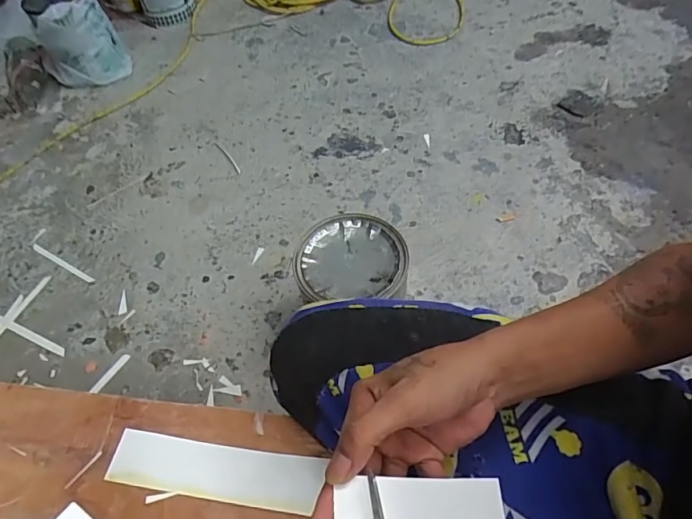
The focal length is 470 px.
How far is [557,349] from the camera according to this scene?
0.328 meters

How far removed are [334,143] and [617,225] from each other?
615 mm

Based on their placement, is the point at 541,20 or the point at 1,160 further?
the point at 541,20

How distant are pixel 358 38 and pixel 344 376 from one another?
44.39 inches

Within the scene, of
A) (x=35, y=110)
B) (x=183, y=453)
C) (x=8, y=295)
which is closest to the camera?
(x=183, y=453)

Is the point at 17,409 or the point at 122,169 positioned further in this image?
the point at 122,169

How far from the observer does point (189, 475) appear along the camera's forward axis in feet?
1.598

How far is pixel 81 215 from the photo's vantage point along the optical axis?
1026 millimetres

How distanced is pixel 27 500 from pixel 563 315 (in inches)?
21.71

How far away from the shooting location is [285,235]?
0.956 metres

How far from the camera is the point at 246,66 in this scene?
128.9cm

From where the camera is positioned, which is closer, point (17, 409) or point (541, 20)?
point (17, 409)

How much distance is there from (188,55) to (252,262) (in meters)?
0.770

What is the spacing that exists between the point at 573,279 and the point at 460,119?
1.506 feet

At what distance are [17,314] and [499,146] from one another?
1.044 meters

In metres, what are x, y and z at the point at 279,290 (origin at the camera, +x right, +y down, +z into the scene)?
(-0.126, 0.058, 0.882)

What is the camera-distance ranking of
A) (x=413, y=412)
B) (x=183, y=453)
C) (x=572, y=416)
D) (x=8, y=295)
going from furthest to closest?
(x=8, y=295), (x=183, y=453), (x=572, y=416), (x=413, y=412)

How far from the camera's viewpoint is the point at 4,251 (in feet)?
3.260

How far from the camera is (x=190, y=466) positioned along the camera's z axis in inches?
19.35

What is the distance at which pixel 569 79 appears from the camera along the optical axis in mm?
1142

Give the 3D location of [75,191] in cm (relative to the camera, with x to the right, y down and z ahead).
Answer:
(-61.6, -15.6, 107.0)

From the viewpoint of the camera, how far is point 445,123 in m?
1.091

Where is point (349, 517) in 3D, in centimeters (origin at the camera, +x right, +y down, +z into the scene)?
(0.2, 15.0, 27.2)
